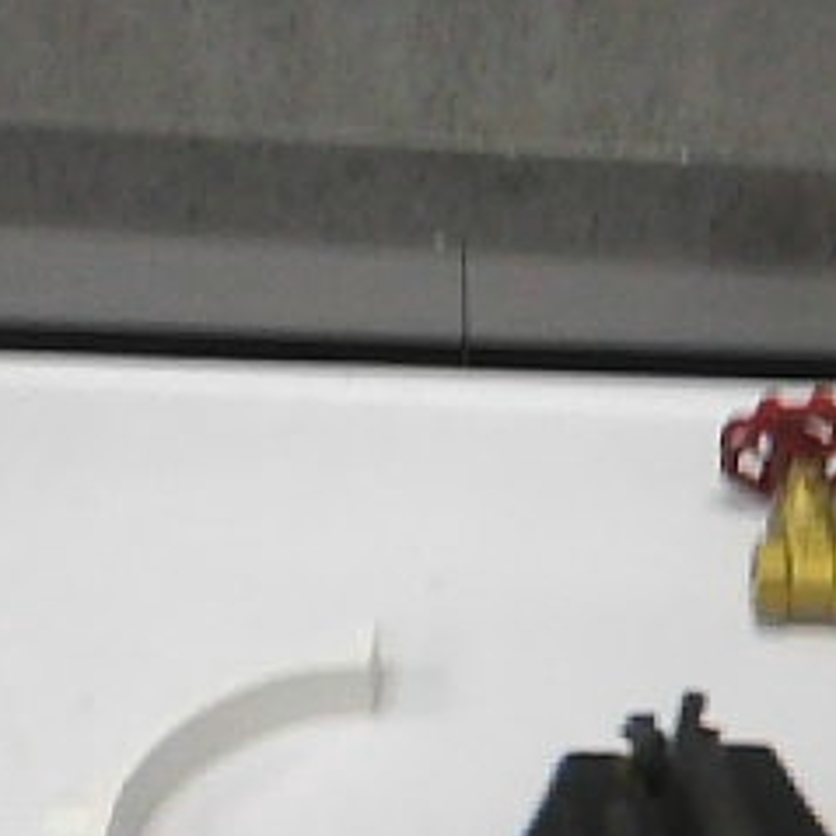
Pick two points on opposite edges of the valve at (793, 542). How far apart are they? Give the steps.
Real size ~ 7.0 cm
Endpoints: (790, 621), (800, 401)
Size in pixels = sqrt((800 - 790)**2 + (621 - 401)**2) = 220 px
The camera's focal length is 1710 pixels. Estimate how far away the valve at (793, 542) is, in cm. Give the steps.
Distance from the camera = focal length * real size / size in pixels = 1710 * 7.0 / 220 = 54.4 cm
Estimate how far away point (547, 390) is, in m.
0.611
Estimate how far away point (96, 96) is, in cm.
55.7
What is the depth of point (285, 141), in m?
0.560
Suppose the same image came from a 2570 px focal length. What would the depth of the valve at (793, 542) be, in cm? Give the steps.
Distance from the camera = focal length * real size / size in pixels = 2570 * 7.0 / 220 = 81.8 cm
